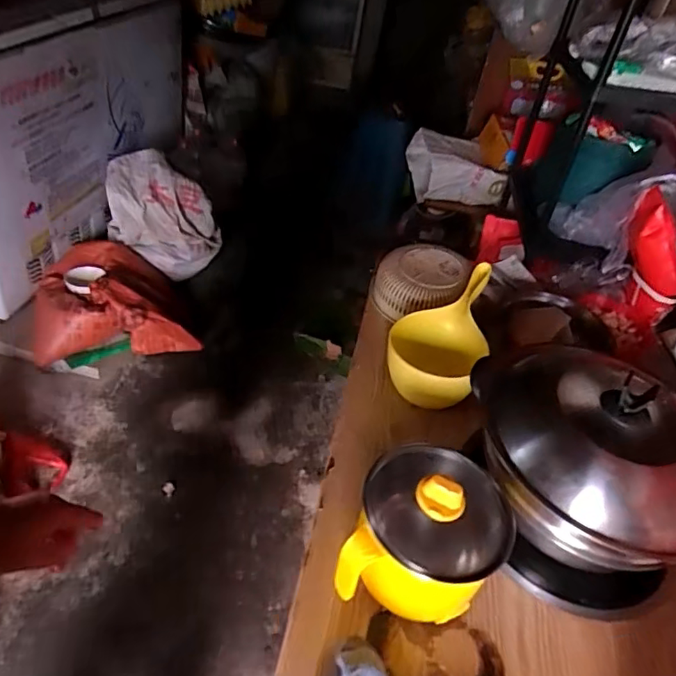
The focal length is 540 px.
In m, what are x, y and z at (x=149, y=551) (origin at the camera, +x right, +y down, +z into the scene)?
(-0.475, 0.534, 1.372)

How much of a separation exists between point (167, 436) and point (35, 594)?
487 mm

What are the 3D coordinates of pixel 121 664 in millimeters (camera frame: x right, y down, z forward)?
(-464, 694, 1184)

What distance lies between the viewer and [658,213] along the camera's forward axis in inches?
42.71

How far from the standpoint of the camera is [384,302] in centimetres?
108.8

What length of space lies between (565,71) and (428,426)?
1.471 m

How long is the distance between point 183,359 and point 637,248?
134.8 centimetres

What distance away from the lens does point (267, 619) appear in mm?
1317

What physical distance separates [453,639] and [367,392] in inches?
15.48

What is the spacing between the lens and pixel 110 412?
1.631m

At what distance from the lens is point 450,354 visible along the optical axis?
3.156 feet

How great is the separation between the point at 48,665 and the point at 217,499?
505 mm

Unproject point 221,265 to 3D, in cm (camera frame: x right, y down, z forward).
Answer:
(-46.7, -29.3, 211.5)

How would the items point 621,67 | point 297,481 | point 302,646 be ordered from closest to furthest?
point 302,646
point 621,67
point 297,481

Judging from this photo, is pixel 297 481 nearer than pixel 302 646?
No

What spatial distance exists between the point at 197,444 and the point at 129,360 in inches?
15.16

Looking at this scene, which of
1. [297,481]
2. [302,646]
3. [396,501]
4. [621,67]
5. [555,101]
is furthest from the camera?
[555,101]

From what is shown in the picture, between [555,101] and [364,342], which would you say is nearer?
[364,342]

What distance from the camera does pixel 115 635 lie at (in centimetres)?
122.4

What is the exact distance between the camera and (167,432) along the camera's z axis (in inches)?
62.86

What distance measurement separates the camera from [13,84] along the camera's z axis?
1.332m

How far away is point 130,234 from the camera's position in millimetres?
1861

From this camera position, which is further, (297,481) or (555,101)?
(555,101)
